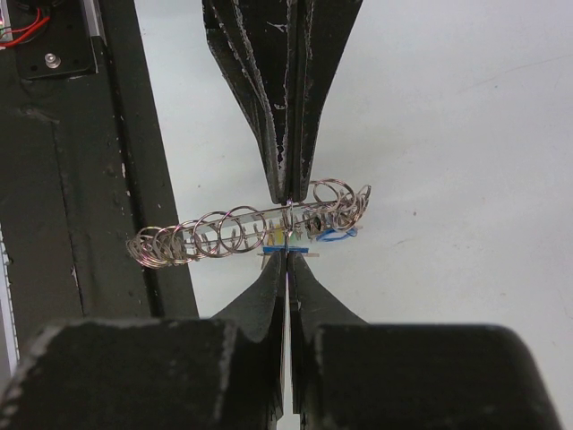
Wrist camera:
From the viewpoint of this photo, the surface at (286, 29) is 10 cm away.
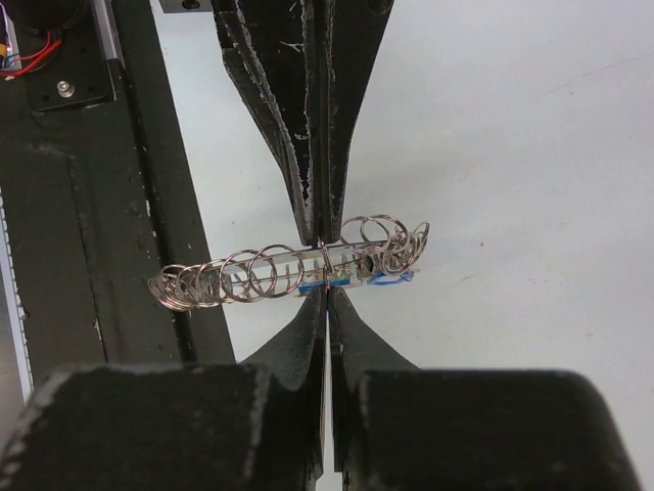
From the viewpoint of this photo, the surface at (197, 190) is 36 cm away.
